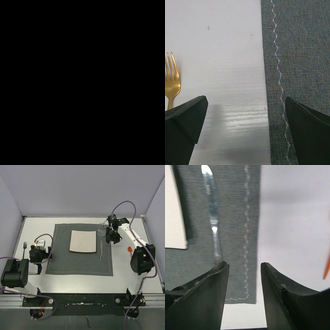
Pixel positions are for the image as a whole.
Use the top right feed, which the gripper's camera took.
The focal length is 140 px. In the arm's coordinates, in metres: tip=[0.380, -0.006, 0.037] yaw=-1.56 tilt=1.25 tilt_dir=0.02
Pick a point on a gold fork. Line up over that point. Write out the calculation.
Gold fork: at (170, 80)
Where the gripper would land: (247, 105)
Gap right in the picture: about -0.114 m
Gap up in the picture: about 0.034 m
Picture right, in the arm's axes = (cos(yaw), sin(yaw)) = (cos(-1.56), sin(-1.56)) = (0.011, -1.000)
Picture up, in the arm's axes = (-sin(yaw), cos(yaw)) = (1.000, 0.011)
Move = gap right * picture right + gap up * picture up = -0.114 * (0.011, -1.000) + 0.034 * (1.000, 0.011) = (0.033, 0.114) m
Goal = tip + move = (0.380, -0.006) + (0.033, 0.114) = (0.413, 0.108) m
Distance to move = sqrt(0.033^2 + 0.114^2) = 0.119 m
Lined up to begin with (within 0.02 m)? 0.119 >= 0.02, so no
